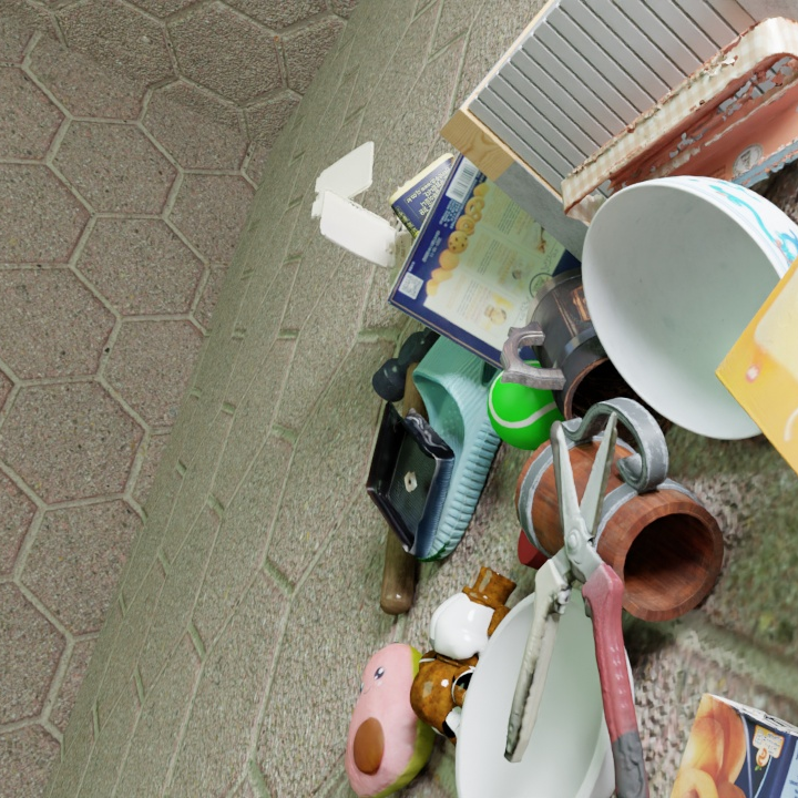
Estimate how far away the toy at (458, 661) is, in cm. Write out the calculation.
Endpoints: (490, 568), (425, 722)
Physical size ≈ 11.3 cm
Size in the image = sqrt((490 - 425)^2 + (722 - 568)^2) = 167 px
Focal length ≈ 1020 px
Distance from the camera = focal length * physical size / size in the image = 1020 * 11.3 / 167 = 69.0 cm
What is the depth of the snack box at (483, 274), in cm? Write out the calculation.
Endpoints: (451, 166), (578, 265)
Physical size ≈ 12.5 cm
Size in the image = sqrt((578 - 451)^2 + (265 - 166)^2) = 161 px
Distance from the camera = focal length * physical size / size in the image = 1020 * 12.5 / 161 = 79.2 cm
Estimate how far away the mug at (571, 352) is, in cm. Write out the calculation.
Endpoints: (576, 268), (641, 404)
Physical size ≈ 9.7 cm
Size in the image = sqrt((641 - 576)^2 + (404 - 268)^2) = 151 px
Distance from the camera = focal length * physical size / size in the image = 1020 * 9.7 / 151 = 65.5 cm
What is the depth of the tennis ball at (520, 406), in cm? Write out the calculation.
Endpoints: (488, 390), (561, 419)
Physical size ≈ 5.7 cm
Size in the image = sqrt((561 - 488)^2 + (419 - 390)^2) = 79 px
Distance from the camera = focal length * physical size / size in the image = 1020 * 5.7 / 79 = 73.6 cm
